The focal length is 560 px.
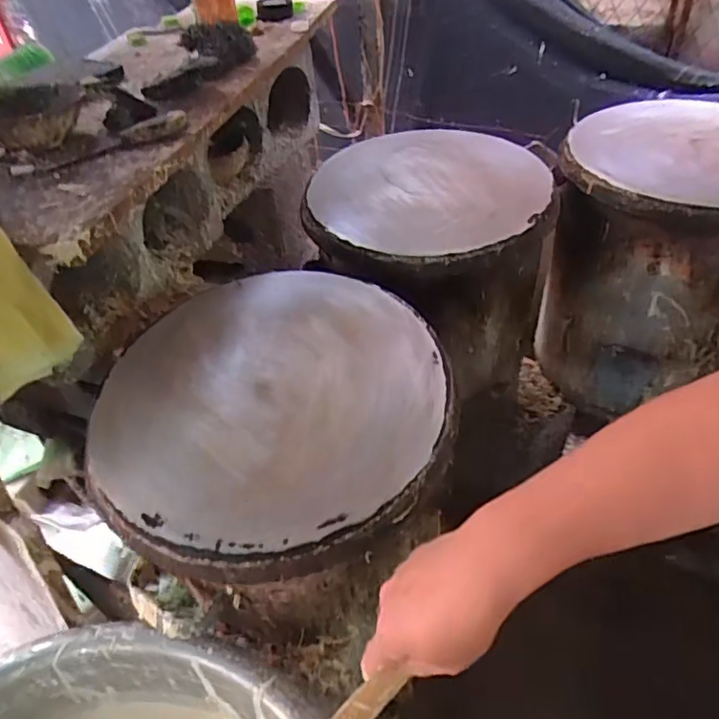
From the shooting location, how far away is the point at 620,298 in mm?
921

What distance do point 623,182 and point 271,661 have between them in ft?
2.581

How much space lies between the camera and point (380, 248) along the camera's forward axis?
760mm

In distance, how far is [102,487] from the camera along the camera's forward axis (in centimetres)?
53.8

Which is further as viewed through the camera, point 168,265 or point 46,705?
point 168,265

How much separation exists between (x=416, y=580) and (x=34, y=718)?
511mm

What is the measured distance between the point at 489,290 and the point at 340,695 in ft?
1.782

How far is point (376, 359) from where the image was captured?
2.050 feet

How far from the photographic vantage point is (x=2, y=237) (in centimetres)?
52.7

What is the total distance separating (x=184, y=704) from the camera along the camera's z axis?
25.21 inches

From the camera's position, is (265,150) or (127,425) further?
(265,150)

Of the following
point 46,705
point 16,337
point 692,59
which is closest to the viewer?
point 16,337

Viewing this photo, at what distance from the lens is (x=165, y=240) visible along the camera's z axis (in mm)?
848

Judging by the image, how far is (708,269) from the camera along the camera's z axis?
0.827 metres

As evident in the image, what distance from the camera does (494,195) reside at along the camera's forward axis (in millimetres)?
830

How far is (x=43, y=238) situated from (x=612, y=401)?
967 millimetres

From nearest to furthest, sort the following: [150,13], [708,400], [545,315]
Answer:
[708,400]
[545,315]
[150,13]

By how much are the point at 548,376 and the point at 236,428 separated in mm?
818

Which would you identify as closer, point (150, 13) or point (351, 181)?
point (351, 181)

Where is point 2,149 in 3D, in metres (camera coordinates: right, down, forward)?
(-0.435, -0.256, 0.664)

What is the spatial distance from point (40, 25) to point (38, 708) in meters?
2.315

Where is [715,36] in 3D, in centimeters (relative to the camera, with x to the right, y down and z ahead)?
(90.3, -81.9, 139.4)

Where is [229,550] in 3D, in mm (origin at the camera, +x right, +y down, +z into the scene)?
(-110, 161, 488)
